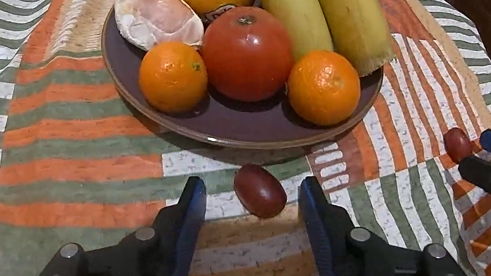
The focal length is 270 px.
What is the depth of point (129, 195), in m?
0.115
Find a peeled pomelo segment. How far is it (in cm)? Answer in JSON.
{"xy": [151, 14], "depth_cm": 13.7}
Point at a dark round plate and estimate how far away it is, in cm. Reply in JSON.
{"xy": [266, 125], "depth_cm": 13.3}
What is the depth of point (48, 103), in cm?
12.8
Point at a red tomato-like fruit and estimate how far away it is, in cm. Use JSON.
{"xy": [247, 47], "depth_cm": 11.8}
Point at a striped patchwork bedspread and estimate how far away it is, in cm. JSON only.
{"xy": [29, 157], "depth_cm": 11.2}
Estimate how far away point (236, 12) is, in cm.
12.4
